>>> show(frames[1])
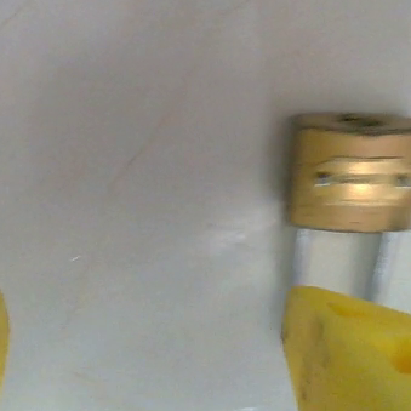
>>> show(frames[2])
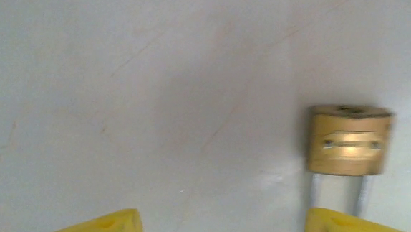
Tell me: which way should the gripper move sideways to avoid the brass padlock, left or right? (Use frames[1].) left
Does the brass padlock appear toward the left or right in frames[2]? right
